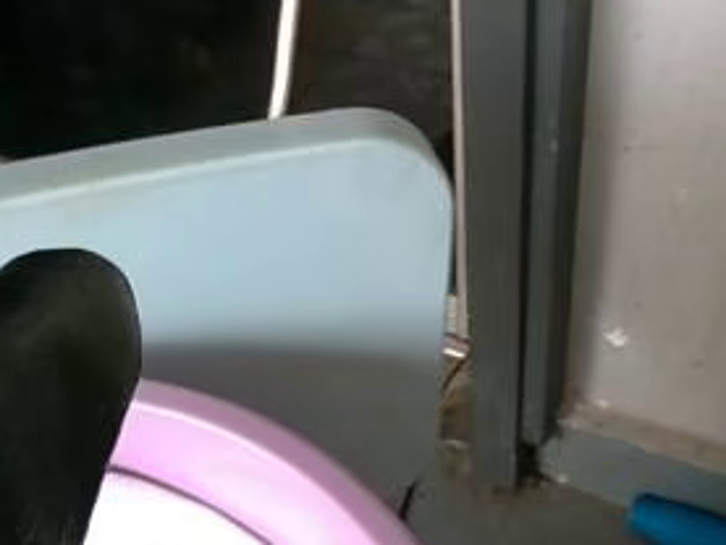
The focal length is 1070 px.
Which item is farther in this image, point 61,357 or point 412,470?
point 412,470

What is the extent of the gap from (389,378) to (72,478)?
13.74 inches

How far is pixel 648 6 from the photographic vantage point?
0.726 m

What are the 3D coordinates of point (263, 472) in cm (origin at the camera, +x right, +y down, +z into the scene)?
(-3.1, 6.3, 34.7)

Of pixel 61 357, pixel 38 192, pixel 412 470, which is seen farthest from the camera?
pixel 412 470

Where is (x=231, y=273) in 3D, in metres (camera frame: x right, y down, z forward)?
(-0.047, 0.000, 0.391)

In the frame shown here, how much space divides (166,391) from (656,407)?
68.6 cm

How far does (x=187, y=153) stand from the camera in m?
0.371

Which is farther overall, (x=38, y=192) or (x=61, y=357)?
(x=38, y=192)

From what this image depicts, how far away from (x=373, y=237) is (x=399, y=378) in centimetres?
7.0

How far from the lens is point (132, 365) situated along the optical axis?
0.354 ft

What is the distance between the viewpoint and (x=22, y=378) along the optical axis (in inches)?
3.12

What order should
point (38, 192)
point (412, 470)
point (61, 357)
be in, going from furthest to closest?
1. point (412, 470)
2. point (38, 192)
3. point (61, 357)

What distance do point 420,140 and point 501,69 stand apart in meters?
0.381

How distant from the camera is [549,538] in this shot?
1004mm

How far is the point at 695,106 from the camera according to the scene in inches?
29.86

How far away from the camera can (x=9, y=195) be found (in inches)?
14.21

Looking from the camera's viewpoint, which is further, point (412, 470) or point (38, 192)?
point (412, 470)

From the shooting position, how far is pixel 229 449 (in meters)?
0.351

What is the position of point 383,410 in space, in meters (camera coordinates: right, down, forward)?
(0.009, 0.056, 0.444)

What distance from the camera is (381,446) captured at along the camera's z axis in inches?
17.96

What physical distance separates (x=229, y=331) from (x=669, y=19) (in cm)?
45.7

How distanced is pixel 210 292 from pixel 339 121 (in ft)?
0.253
